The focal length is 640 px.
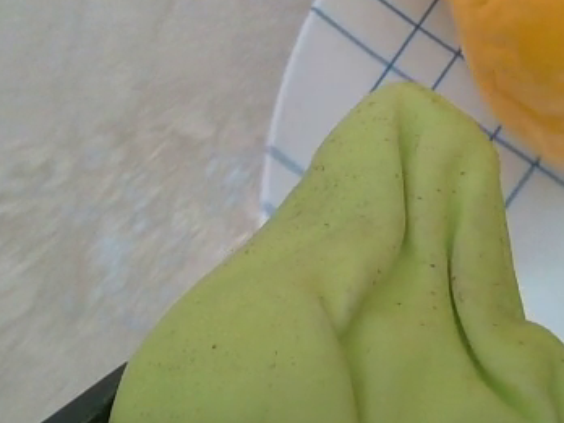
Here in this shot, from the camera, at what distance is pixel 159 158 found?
0.604ft

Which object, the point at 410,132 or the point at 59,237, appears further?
the point at 59,237

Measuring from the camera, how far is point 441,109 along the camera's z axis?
0.307 ft

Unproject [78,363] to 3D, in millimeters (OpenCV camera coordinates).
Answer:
(-57, 43, 190)

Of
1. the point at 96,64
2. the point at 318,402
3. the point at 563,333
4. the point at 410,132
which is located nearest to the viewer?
the point at 318,402

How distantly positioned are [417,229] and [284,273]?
0.019 meters

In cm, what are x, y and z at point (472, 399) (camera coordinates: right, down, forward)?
(2.2, 2.2, 7.4)

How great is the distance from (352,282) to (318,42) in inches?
3.88

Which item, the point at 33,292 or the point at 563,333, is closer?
the point at 563,333

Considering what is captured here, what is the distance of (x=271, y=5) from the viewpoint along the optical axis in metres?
0.176

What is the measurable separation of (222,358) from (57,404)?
13.5 cm

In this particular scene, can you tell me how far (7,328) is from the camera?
19.6cm

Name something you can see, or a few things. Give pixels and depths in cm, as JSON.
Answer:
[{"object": "green pear-shaped fruit", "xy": [363, 396], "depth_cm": 7.4}]

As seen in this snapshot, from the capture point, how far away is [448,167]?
0.294 feet

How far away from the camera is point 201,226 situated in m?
0.180

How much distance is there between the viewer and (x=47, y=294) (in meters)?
0.193

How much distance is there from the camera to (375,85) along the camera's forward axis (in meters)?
0.161

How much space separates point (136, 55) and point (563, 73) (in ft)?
0.410
